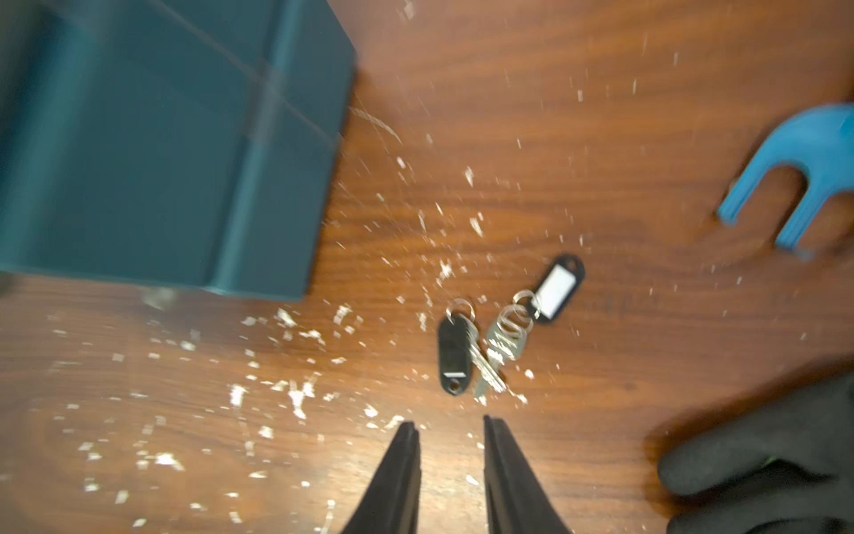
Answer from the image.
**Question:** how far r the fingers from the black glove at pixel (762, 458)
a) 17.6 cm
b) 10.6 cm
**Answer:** a

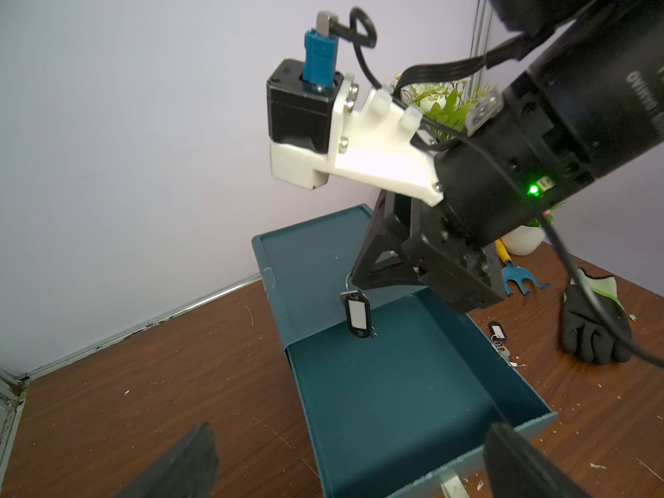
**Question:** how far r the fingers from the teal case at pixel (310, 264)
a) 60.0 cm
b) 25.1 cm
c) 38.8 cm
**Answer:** b

